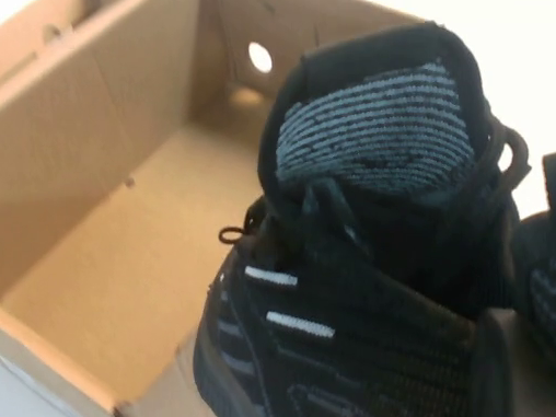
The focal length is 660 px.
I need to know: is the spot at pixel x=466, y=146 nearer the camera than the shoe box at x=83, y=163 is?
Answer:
Yes.
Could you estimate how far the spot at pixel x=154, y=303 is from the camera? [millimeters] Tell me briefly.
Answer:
The spot at pixel x=154, y=303 has a depth from the camera of 484mm.
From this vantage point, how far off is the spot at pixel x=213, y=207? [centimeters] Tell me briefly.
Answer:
The estimated depth of the spot at pixel x=213, y=207 from the camera is 54cm.
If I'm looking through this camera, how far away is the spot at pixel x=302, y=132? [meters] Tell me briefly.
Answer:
The spot at pixel x=302, y=132 appears at a camera distance of 0.15m.
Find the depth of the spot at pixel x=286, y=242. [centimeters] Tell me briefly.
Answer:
The spot at pixel x=286, y=242 appears at a camera distance of 15cm.
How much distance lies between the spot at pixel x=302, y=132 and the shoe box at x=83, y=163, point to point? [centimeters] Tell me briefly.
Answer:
The spot at pixel x=302, y=132 and the shoe box at x=83, y=163 are 40cm apart.
